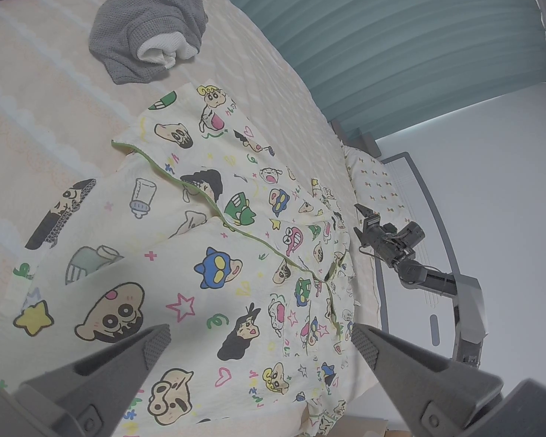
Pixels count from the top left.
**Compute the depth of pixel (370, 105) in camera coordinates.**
Its depth is about 140.1cm.

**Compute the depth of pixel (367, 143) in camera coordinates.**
Its depth is about 151.5cm.

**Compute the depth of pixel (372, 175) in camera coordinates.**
Its depth is about 117.0cm.

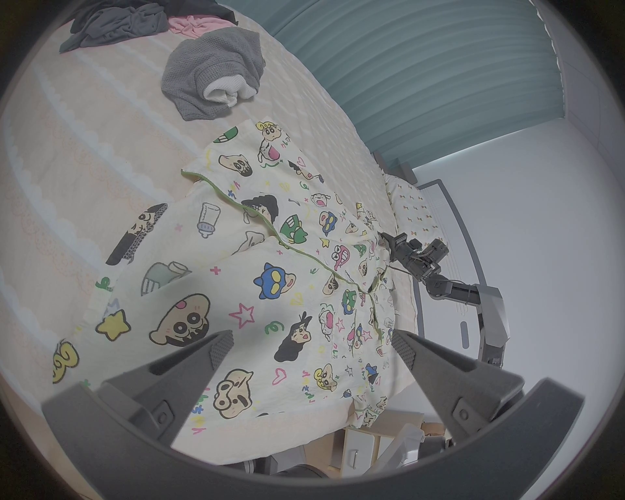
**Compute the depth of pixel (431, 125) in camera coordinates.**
Its depth is about 109.5cm.

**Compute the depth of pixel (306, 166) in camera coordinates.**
Its depth is about 31.1cm.

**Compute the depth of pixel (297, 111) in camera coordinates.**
Its depth is about 38.8cm.

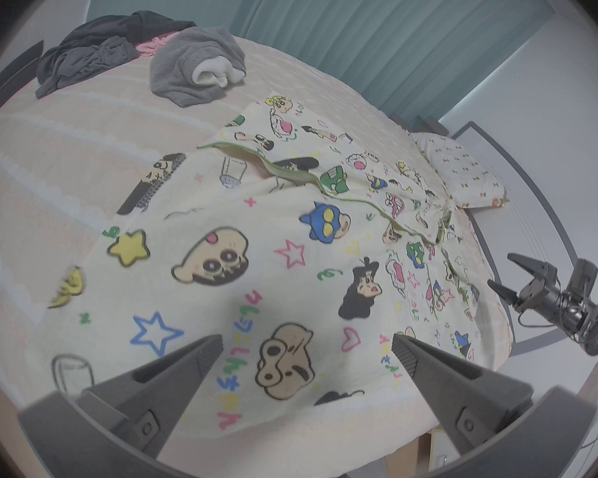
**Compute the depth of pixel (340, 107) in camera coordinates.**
Its depth is about 49.6cm.

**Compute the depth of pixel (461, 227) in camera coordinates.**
Its depth is about 53.9cm.

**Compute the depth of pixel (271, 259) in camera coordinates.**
Its depth is about 12.4cm.

